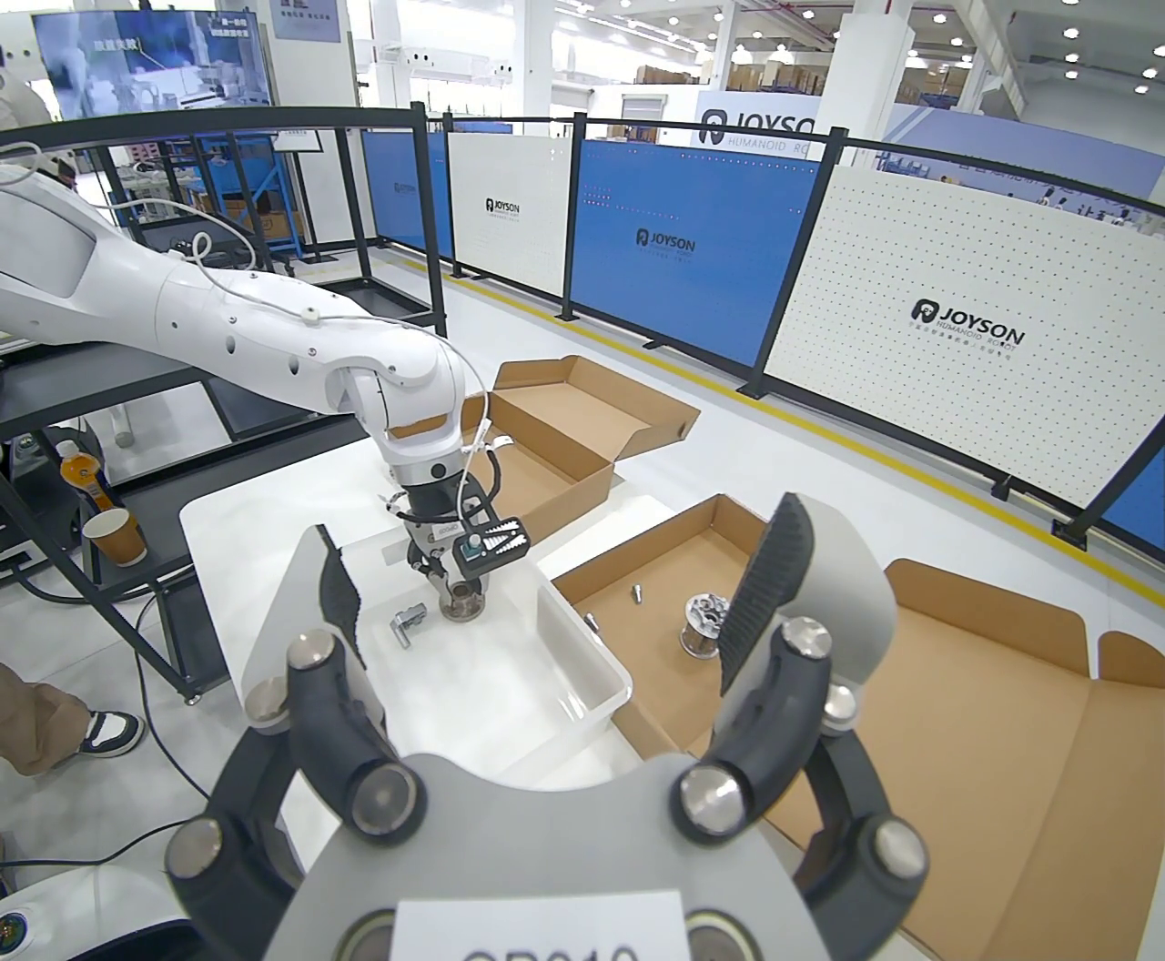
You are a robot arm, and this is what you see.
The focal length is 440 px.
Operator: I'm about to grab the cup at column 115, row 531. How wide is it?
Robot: 7cm.
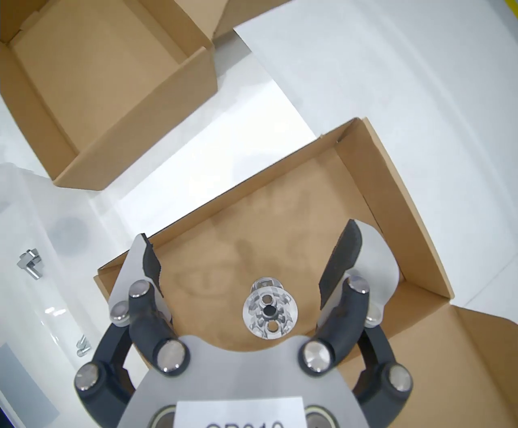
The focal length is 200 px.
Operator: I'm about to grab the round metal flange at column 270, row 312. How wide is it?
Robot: 5cm.
